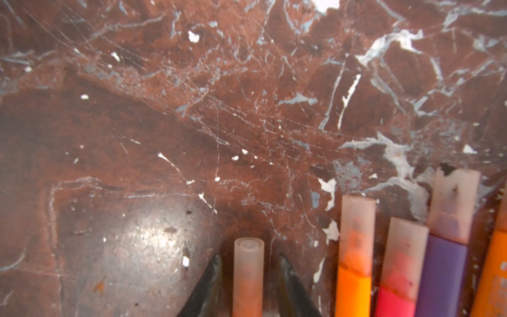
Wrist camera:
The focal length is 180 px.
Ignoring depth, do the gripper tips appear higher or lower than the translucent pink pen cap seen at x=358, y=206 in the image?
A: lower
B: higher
A: lower

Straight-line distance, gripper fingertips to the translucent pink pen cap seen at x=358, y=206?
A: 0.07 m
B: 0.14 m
A: 0.07 m

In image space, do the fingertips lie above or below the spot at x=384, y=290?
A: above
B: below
A: above

